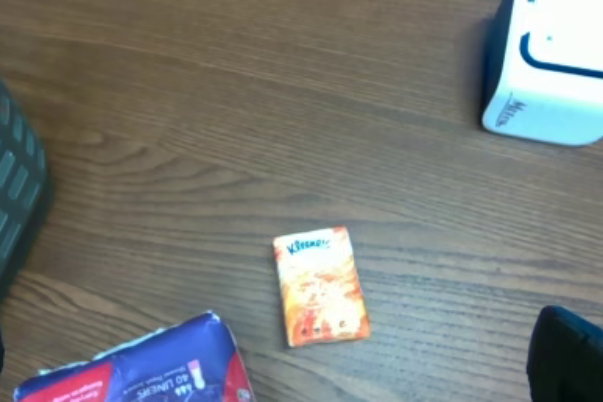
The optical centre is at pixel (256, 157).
Report the 3D vector pointing from the gripper's fingertips to the small orange packet. Axes: x right, y forward, z up. Units: inches.
(1.6, 9.9, -1.3)

vector from the fingertips to the red-and-blue liner pack, camera axes (x right, y forward, z up), in inches?
(-2.0, 7.8, -3.9)

